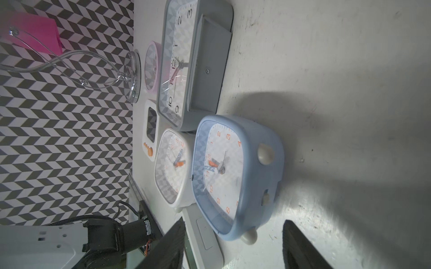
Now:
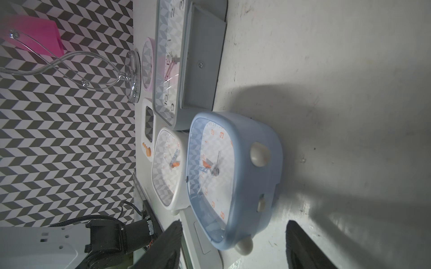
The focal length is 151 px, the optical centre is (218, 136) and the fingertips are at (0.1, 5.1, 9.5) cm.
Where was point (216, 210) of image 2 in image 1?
[222, 205]
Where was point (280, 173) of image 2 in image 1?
[281, 172]
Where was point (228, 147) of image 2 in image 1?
[235, 148]
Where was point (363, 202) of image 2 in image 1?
[353, 196]
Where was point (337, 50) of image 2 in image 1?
[333, 65]
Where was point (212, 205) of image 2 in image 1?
[217, 201]
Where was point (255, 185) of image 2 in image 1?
[261, 181]
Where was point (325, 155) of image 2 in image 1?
[322, 155]
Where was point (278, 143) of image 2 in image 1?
[279, 144]
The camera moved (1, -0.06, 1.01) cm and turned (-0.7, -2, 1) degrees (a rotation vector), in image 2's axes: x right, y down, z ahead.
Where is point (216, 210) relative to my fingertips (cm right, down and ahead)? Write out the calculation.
Same point in image 1: (222, 205)
Lens distortion: small
Corrected for the turn = (222, 205) rotated by (0.7, 2, -1) degrees = (228, 203)
Disparity in x = 228 - 216 = 12 px
Pixels from centre = 228 - 218 = 10 px
Depth = (focal length × move right - pixels from centre × move ahead) / disparity = (151 × 1 - 10 × 1.01) / 12 = (151 - 10.1) / 12 = 140.9 / 12 = 11.7 cm
Right of the camera ≈ -0.1 cm
Down from the camera ≈ 5.3 cm
Offset = (right, down, depth) - fingertips = (-0.1, 5.3, 11.7) - (0.1, 5.1, 9.5) = (-0.2, 0.2, 2.2) cm
Between the fingers? no
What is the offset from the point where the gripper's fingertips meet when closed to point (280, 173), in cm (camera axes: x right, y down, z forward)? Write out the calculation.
Same point in image 1: (281, 172)
Lens distortion: small
Corrected for the turn = (281, 172) rotated by (0.7, 2, -1) degrees = (288, 169)
Disparity in x = 288 - 280 = 8 px, too small to triangulate
Estimated depth ≈ 9.8 cm
Right of the camera ≈ 4.0 cm
Down from the camera ≈ 2.2 cm
Offset = (right, down, depth) - fingertips = (4.0, 2.2, 9.8) - (0.1, 5.1, 9.5) = (3.9, -2.9, 0.3) cm
Between the fingers? no
